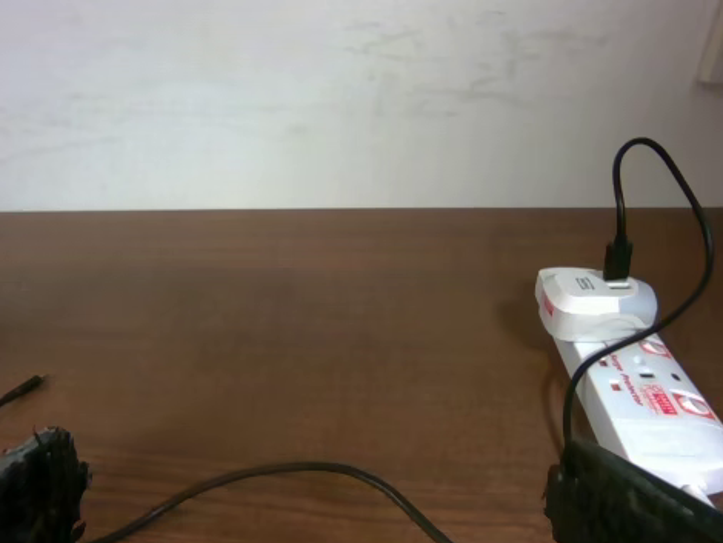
**Depth of the white adapter located at 656,423 from the viewer, in centimeters? Roughly is fine. Return JSON.**
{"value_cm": 28}

**In this wrist-cam shot, is the white adapter located at 656,423 on the left or the right side of the fingers? Return JSON.**
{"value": "right"}

